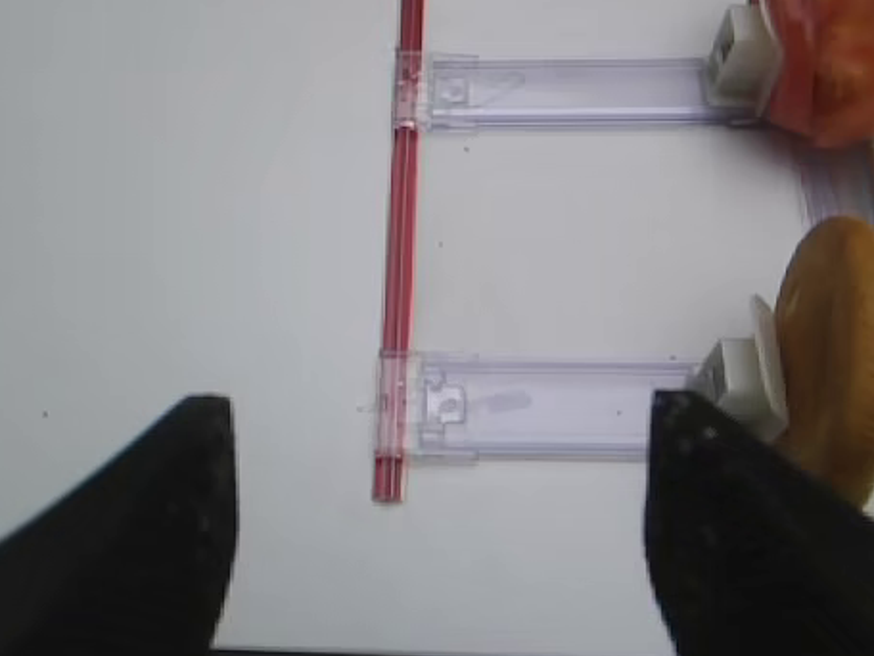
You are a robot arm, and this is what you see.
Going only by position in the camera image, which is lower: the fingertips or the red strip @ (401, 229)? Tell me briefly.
In the camera image, the fingertips appear lower than the red strip @ (401, 229).
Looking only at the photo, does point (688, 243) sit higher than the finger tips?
Yes.
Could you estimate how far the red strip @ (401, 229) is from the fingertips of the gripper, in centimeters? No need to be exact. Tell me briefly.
roughly 26 centimeters
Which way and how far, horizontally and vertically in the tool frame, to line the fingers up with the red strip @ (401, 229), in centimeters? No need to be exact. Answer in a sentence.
The gripper should go 1 centimeter to the left and 6 centimeters down.
